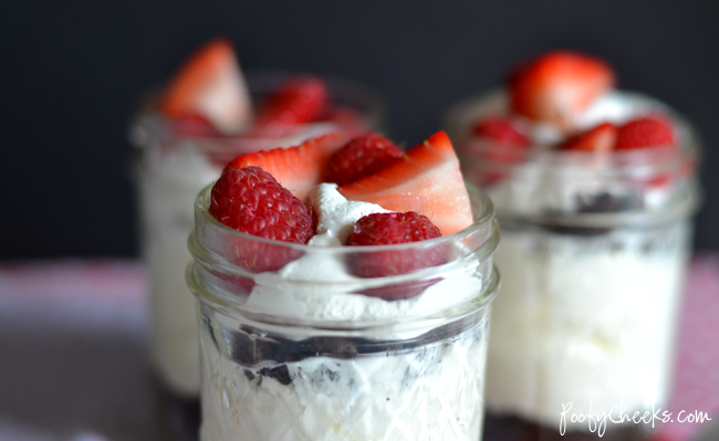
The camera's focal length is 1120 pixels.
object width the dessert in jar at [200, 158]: 74 mm.
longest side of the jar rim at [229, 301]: 67 mm.
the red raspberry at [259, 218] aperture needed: 24 mm.
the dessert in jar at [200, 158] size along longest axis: 104 mm.
